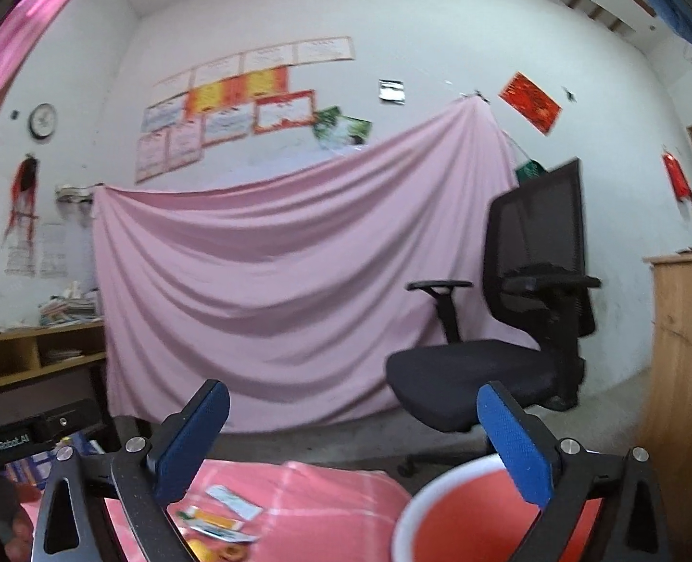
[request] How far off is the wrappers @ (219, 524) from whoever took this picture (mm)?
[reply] roughly 205 millimeters
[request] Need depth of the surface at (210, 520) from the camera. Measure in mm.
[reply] roughly 208 millimeters
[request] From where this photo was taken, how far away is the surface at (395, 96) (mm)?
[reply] roughly 1145 millimeters
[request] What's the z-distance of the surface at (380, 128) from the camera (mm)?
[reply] roughly 1137 millimeters
